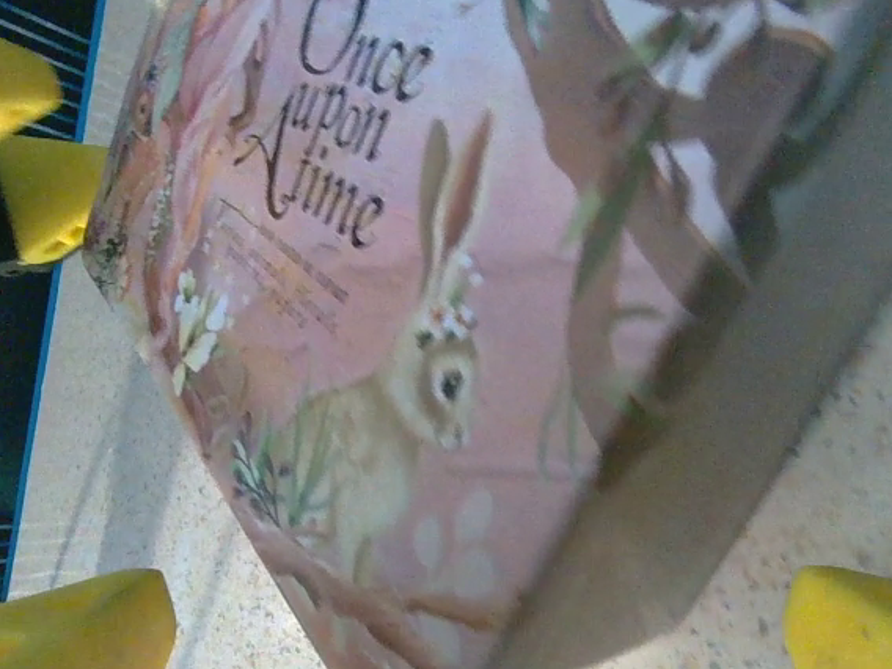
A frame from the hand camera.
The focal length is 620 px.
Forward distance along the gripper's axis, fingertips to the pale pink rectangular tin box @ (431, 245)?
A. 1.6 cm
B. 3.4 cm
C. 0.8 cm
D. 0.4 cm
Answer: B
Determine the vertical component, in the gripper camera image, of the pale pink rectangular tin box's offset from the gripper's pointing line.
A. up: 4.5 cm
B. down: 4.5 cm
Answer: A
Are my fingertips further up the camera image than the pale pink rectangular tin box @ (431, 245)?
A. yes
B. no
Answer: B
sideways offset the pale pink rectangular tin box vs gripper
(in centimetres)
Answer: Left: 0.8 cm.
